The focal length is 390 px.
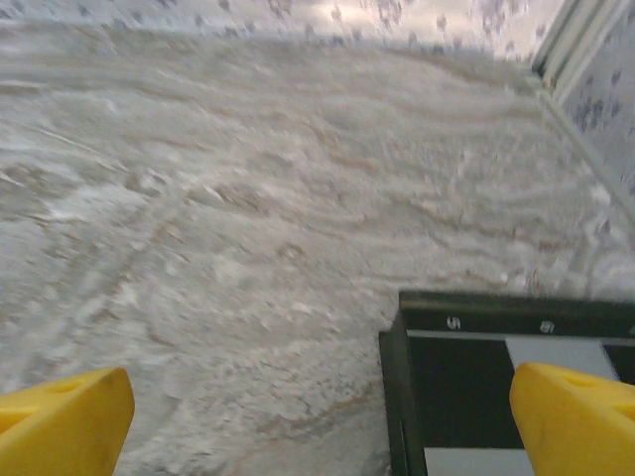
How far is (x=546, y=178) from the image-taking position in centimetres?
28.6

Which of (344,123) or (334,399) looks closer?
(334,399)

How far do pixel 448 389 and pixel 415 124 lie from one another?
232mm

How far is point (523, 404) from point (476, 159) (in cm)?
23.7

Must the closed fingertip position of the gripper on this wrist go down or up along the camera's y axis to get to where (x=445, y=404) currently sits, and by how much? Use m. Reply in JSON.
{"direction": "down", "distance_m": 0.022}

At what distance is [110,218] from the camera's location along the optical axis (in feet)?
0.732

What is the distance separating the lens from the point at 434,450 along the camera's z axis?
0.124 m

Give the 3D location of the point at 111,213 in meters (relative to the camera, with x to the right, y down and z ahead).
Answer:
(-0.121, -0.015, 0.225)

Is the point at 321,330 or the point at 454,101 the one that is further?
the point at 454,101

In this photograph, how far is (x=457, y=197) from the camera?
0.863 ft

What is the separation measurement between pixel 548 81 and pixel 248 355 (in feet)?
1.518

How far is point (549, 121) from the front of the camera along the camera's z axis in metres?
0.339

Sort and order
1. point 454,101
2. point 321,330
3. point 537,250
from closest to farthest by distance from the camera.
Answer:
point 321,330 < point 537,250 < point 454,101

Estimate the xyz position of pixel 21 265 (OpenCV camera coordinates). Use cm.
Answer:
(-15.4, 1.4, 19.8)

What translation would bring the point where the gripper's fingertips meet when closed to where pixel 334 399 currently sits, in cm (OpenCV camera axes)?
(0.6, 3.6, 7.8)

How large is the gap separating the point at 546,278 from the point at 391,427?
13.6cm

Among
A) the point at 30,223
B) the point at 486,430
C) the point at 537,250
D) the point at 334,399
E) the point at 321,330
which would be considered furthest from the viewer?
the point at 537,250

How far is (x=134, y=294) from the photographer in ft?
0.637

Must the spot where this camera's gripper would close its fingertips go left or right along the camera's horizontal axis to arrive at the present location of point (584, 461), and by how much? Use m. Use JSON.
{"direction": "right", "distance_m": 0.048}

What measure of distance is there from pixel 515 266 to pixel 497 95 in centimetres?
20.5

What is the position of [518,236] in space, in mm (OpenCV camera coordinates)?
(127, -1, 245)

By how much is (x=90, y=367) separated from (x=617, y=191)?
355mm

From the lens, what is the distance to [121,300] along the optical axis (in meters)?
0.191

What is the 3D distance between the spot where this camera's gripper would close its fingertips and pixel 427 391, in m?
0.060

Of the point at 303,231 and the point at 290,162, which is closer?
the point at 303,231

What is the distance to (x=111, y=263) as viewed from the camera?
8.04 inches

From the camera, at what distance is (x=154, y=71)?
1.075 feet
